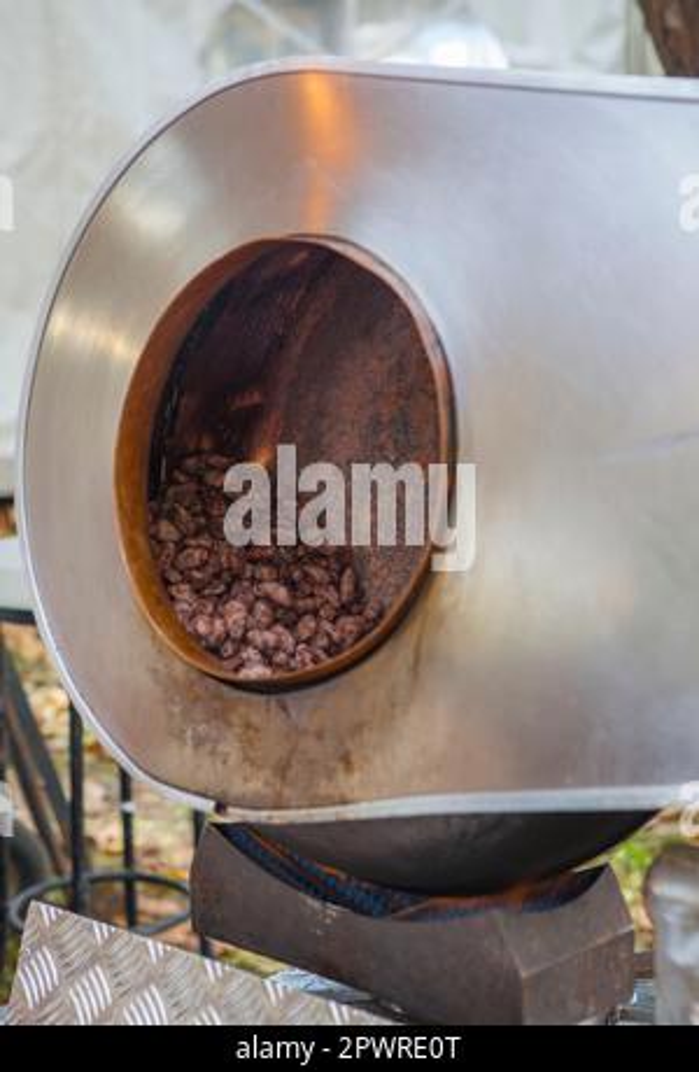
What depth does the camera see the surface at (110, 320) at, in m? 1.35 m
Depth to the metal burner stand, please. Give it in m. 1.28 m
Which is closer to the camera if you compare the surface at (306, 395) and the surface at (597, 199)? the surface at (597, 199)
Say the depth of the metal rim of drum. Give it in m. 1.36 m
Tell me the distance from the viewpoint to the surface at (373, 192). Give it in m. 1.23 m
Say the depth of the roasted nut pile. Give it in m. 1.41 m
